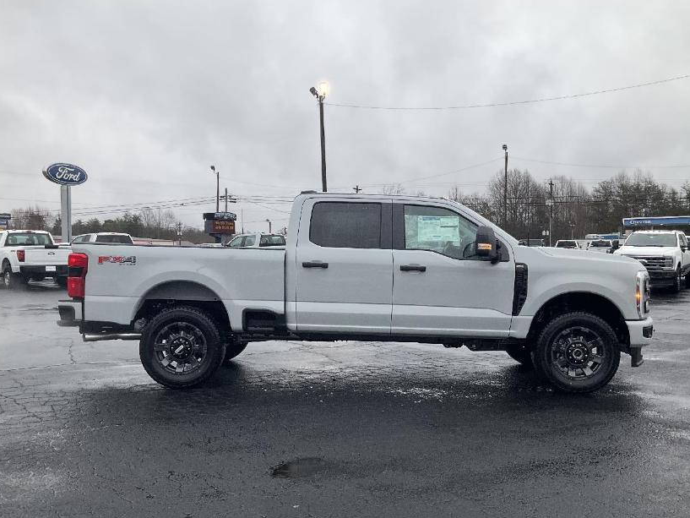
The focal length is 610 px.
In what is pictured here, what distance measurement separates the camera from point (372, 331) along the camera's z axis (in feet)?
21.7

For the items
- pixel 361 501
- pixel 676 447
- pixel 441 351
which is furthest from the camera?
pixel 441 351

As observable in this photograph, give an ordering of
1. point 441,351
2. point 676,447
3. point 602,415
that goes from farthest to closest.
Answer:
point 441,351, point 602,415, point 676,447

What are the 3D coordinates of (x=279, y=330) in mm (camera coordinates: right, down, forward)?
(-727, 794, 6735)

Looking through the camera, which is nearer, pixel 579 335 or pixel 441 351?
pixel 579 335

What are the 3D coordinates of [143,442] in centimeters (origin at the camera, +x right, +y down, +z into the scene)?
(-165, 150, 501)

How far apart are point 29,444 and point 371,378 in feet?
12.5

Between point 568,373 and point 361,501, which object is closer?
point 361,501

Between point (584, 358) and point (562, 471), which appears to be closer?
point (562, 471)

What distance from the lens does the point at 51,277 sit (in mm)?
21664

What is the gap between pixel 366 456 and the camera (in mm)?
4648

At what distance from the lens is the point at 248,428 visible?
5389mm

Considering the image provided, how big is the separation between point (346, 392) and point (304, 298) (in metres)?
1.13

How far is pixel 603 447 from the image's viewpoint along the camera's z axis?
4.85 m

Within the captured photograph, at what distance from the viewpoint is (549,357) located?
6.56 metres

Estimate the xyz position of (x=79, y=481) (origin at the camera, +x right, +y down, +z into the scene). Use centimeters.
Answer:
(-181, 152, 419)

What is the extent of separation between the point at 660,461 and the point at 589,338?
222cm

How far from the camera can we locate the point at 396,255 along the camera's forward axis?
6624 mm

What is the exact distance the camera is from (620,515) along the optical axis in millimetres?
3636

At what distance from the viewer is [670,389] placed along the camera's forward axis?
268 inches

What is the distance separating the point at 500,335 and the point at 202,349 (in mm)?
3296

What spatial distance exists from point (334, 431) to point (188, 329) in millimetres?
2402

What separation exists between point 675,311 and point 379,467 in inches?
519
